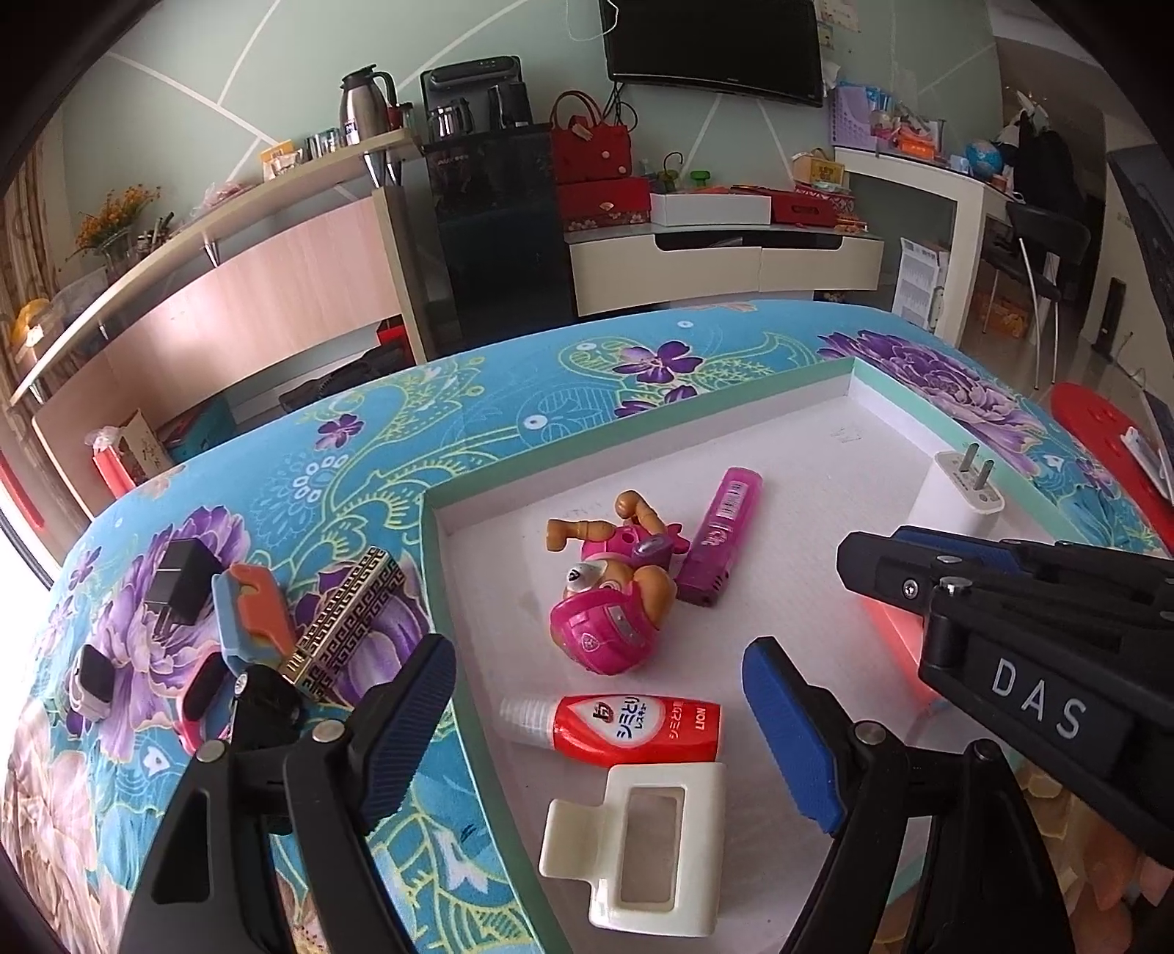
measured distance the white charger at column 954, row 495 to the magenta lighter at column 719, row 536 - 11 centimetres
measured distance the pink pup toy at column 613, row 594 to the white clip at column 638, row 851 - 8 centimetres
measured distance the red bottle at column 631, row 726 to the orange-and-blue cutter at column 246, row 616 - 18 centimetres
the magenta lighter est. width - 2 centimetres
